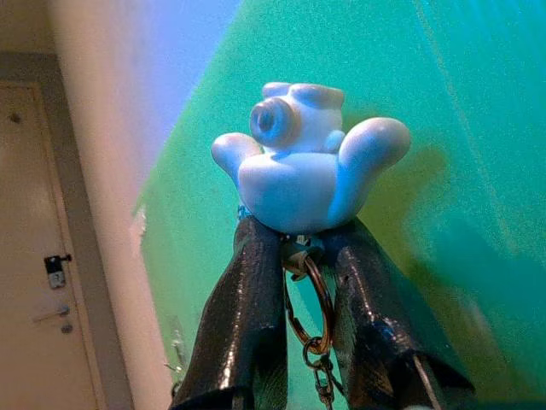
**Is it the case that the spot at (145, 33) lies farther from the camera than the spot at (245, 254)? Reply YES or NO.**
YES

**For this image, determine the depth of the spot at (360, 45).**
about 3.9in

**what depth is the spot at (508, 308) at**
about 3.2in

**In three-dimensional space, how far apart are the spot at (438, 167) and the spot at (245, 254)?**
about 2.1in

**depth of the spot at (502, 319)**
about 3.2in

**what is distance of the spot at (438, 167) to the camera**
about 3.4in

